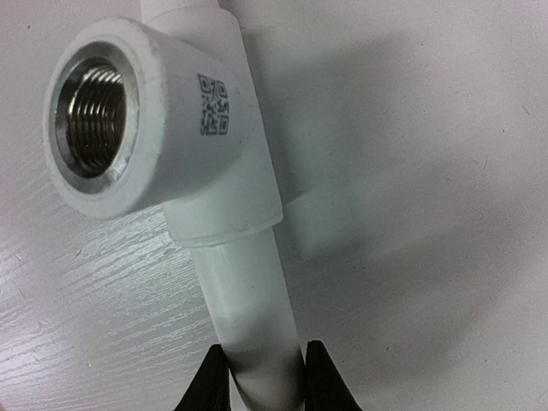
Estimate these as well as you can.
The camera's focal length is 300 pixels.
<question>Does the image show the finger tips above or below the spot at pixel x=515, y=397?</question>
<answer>above</answer>
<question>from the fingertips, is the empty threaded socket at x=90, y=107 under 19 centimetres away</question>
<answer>yes</answer>
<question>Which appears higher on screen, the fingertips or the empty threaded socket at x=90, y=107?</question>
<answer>the empty threaded socket at x=90, y=107</answer>
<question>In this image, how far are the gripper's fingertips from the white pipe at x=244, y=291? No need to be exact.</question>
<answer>about 0.03 metres</answer>
